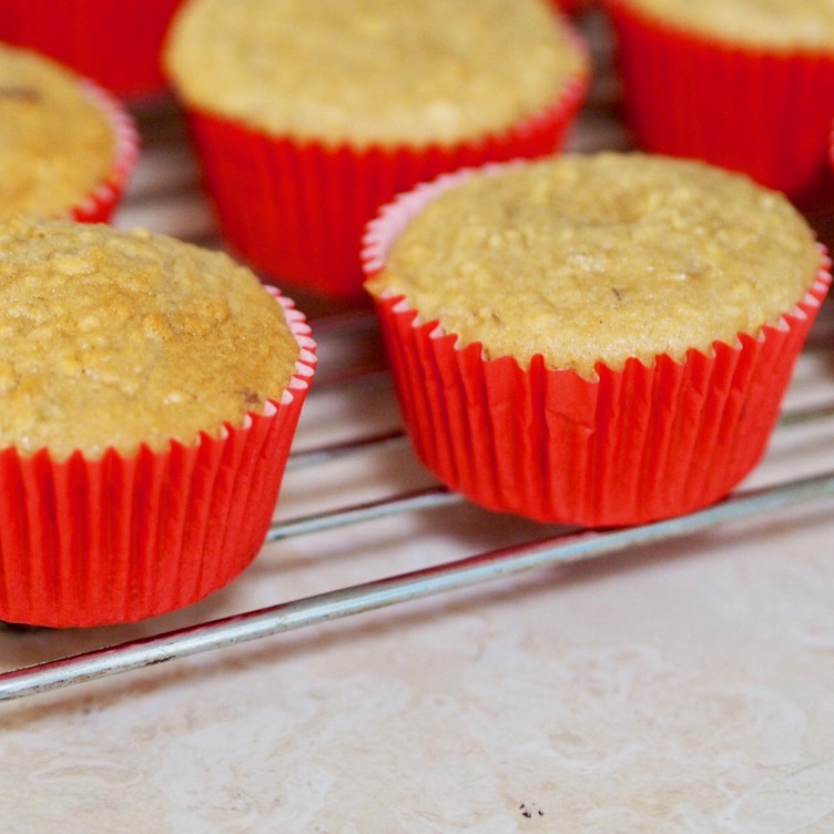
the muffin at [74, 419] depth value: 35 centimeters.
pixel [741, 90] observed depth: 48 centimeters.
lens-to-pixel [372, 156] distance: 43 centimeters.
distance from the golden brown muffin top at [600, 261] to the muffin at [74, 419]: 9 centimeters.
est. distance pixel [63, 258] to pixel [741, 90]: 17 centimeters.
